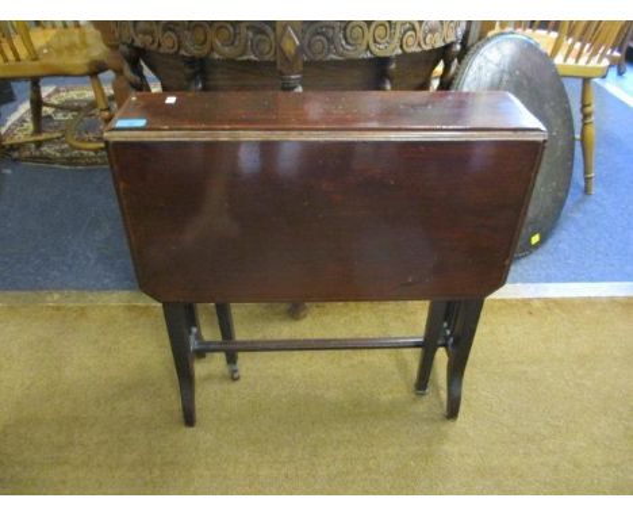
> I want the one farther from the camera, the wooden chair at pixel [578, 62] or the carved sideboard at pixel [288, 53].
wooden chair
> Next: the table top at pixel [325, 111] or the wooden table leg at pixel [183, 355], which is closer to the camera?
table top
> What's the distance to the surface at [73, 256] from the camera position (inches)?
76.9
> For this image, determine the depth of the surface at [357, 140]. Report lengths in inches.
40.6
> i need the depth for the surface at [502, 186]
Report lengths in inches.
42.4
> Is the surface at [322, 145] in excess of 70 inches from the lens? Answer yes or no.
no
